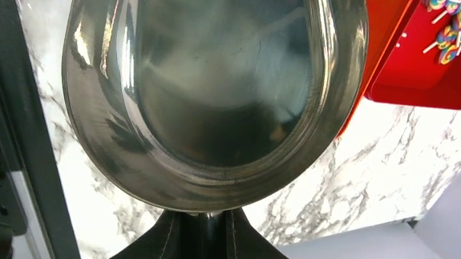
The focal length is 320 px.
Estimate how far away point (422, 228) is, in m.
0.722
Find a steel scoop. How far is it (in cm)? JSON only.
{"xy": [212, 82], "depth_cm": 14.1}
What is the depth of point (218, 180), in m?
0.125
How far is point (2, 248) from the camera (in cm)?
21.8
